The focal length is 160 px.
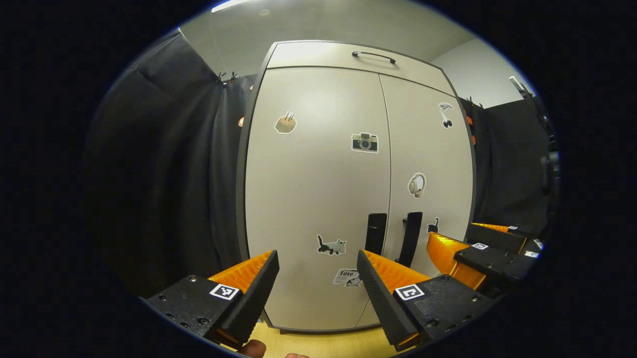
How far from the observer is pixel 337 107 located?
0.853 feet

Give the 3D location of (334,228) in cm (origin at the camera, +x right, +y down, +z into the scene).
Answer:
(2.6, 9.4, 25.4)

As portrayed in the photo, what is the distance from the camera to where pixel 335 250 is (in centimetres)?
25.3

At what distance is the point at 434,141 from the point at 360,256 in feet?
0.929

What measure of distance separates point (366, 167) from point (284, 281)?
28.7 cm

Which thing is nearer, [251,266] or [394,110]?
[251,266]

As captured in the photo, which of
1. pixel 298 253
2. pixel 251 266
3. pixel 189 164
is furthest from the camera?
pixel 189 164

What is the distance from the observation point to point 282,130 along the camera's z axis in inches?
10.18

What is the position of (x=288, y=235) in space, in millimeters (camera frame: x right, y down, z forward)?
(-50, 107, 253)

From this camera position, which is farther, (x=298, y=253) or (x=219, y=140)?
(x=219, y=140)

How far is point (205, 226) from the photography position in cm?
61.8

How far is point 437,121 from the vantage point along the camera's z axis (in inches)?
10.09

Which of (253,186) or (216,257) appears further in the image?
(216,257)

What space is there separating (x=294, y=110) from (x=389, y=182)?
21.7 centimetres

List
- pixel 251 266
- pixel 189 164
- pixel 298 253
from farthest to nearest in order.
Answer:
pixel 189 164
pixel 298 253
pixel 251 266

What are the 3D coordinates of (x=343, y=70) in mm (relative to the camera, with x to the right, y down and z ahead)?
(51, -256, 264)

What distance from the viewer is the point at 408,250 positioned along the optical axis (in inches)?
8.39

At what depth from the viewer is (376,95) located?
261 mm

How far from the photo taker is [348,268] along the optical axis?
0.252 metres

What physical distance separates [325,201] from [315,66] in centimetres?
31.4

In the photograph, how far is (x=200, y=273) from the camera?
1.667ft

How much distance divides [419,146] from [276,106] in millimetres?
276

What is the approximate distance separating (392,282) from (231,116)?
3.009 ft
